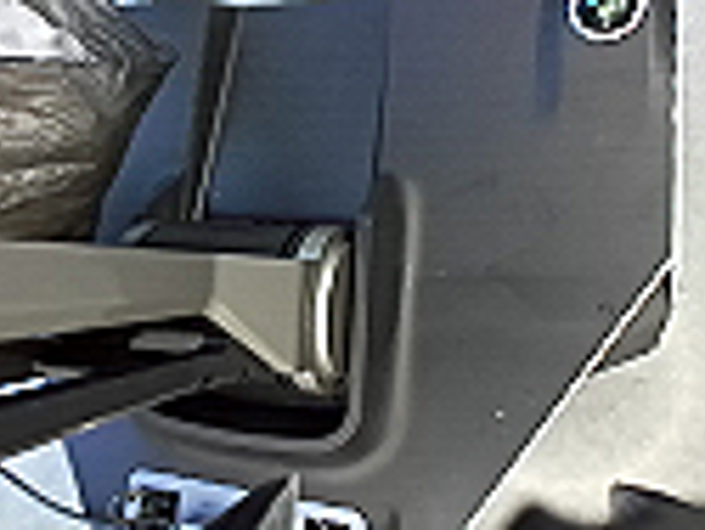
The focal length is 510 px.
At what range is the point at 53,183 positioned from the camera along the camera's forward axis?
0.310m

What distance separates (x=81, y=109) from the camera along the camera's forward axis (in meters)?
0.309

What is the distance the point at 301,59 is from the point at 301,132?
0.077 m

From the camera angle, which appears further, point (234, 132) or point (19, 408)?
point (234, 132)

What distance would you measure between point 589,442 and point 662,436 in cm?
8.9

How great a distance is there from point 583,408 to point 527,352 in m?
0.360

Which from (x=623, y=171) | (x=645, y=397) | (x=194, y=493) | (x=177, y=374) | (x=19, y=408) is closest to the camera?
(x=19, y=408)

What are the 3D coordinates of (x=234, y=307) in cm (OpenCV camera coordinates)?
(-6.4, 2.3, 28.3)

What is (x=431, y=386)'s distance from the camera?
1.264 ft

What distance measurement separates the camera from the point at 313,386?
0.360 m

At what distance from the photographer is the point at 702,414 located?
0.594 metres

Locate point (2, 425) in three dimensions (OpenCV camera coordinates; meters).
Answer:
(-0.116, 0.054, 0.178)

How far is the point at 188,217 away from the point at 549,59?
0.344 metres

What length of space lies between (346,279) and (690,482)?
56.6cm

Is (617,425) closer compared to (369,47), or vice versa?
(369,47)

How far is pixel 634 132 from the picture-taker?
14.33 inches

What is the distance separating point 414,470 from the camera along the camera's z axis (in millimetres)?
384

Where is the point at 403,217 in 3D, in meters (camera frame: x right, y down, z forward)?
(0.041, -0.039, 0.408)

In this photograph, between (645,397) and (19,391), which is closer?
(19,391)

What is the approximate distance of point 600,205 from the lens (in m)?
0.367

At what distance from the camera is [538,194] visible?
382 millimetres

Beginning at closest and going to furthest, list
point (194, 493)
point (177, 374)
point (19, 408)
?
point (19, 408)
point (177, 374)
point (194, 493)

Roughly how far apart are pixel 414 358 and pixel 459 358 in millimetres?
35
